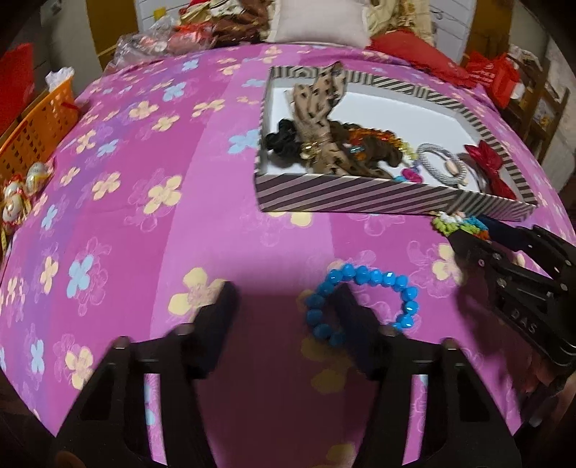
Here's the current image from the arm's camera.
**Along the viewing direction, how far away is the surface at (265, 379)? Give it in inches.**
4.0 in.

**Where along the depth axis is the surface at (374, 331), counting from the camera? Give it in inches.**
3.1 in.

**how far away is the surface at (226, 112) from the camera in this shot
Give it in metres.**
0.231 m.

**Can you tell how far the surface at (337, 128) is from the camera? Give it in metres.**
0.169 m.

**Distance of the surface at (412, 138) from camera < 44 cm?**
Yes.

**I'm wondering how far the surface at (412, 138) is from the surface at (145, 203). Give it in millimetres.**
286 mm.

